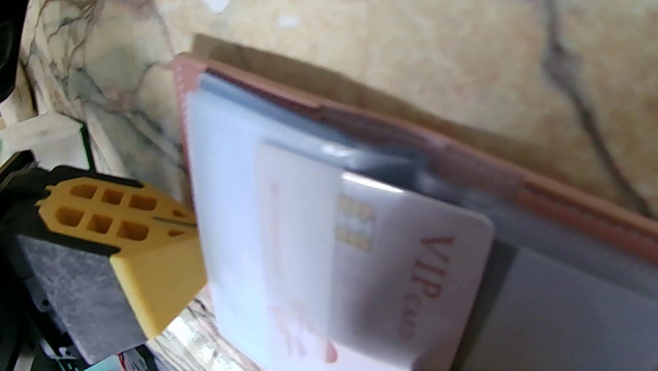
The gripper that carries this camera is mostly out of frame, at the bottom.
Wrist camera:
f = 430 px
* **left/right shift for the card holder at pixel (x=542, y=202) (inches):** right by 1.2
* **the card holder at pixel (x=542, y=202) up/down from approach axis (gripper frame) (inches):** up by 1.7
